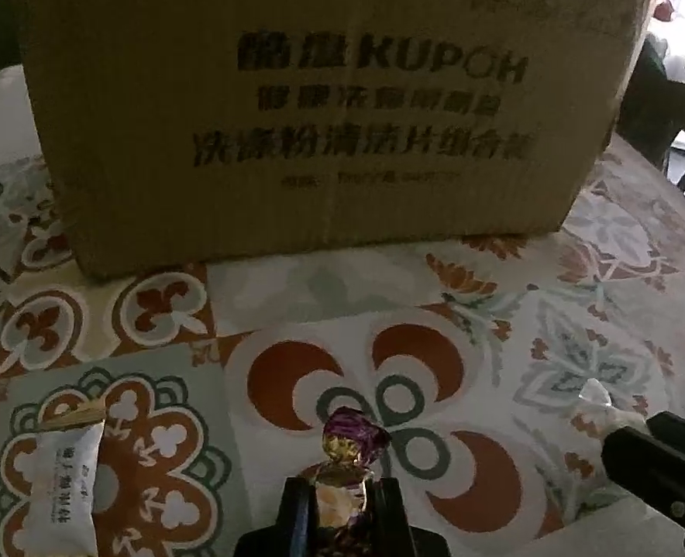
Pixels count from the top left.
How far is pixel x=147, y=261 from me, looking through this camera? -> 7.0 inches
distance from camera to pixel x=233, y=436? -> 5.4 inches
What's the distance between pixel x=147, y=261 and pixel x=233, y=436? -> 3.2 inches
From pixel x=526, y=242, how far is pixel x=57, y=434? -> 8.6 inches
